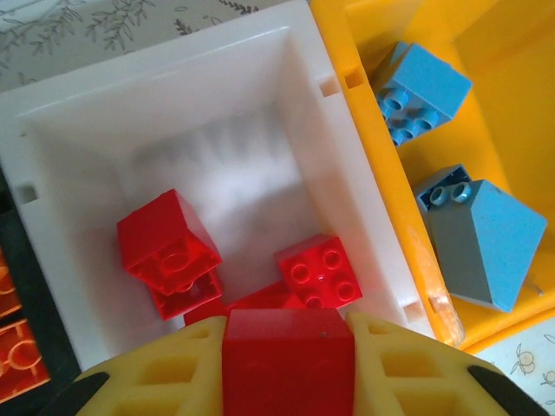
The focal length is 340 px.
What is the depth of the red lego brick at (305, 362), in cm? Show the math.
Actual size ≈ 2.7 cm
Edges: (222, 362), (354, 362)
Apparent size = 354 - 222 = 132 px
Distance = focal length × actual size / apparent size = 340 × 2.7 / 132 = 7.0 cm
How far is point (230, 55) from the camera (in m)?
0.129
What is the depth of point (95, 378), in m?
0.062
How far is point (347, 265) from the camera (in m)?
0.161
